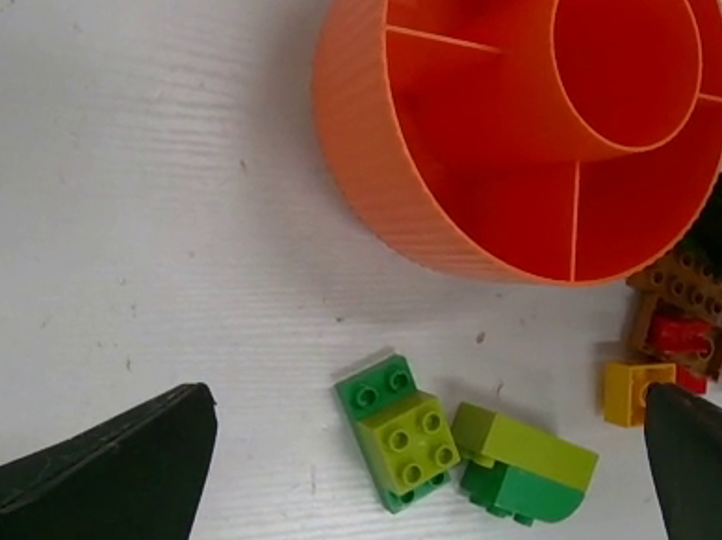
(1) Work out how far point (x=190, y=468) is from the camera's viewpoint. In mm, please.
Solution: 141 millimetres.
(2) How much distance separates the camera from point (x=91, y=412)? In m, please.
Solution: Its depth is about 0.280 metres.
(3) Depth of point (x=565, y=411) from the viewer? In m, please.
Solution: Close to 0.359 metres.
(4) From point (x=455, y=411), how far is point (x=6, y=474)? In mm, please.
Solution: Just about 255 millimetres.
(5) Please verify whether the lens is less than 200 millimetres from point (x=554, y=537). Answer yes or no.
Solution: no
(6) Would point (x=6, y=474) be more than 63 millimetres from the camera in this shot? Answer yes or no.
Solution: yes
